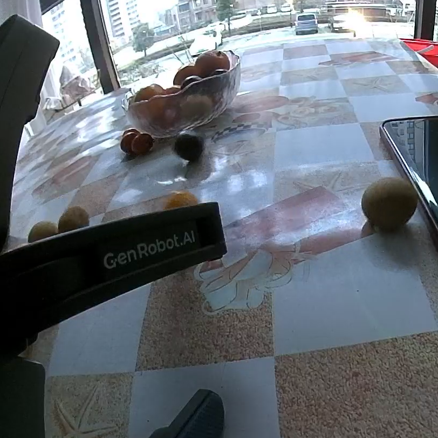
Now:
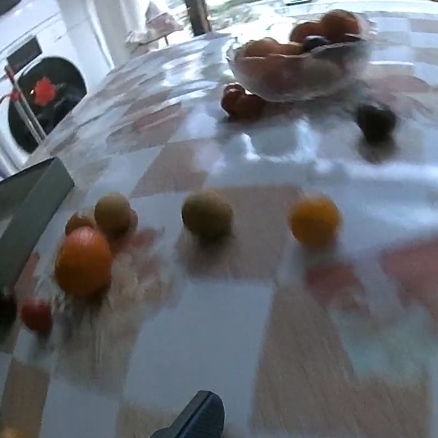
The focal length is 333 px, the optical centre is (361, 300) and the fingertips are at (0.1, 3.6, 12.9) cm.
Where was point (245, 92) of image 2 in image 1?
[138, 133]
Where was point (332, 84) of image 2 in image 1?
[206, 114]
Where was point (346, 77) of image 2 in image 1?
[218, 106]
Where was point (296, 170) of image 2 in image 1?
[179, 186]
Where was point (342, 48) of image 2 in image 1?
[208, 81]
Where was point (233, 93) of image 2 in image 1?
[129, 135]
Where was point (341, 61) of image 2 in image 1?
[211, 93]
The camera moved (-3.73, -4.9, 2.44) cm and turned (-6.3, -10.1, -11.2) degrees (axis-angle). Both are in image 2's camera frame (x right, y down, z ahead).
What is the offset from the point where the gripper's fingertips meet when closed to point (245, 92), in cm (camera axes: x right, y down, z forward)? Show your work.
Same point in image 1: (138, 133)
Lens distortion: too large to triangulate
Depth by eye ≈ 21.5 cm
Right of the camera ≈ -9.3 cm
Down from the camera ≈ -16.6 cm
From the fingertips = (right, down, depth) − fingertips = (-9.3, -16.6, 21.5) − (0.1, 3.6, 12.9) = (-9.4, -20.2, 8.6) cm
Would closing now pinch that exact spot? no
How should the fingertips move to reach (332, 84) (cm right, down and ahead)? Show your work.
Same point in image 1: (206, 114)
Lens distortion: too large to triangulate
Depth by eye ≈ 21.4 cm
Right of the camera ≈ -2.3 cm
Down from the camera ≈ -16.5 cm
From the fingertips = (right, down, depth) − fingertips = (-2.3, -16.5, 21.4) − (0.1, 3.6, 12.9) = (-2.4, -20.1, 8.5) cm
Would closing now pinch that exact spot? no
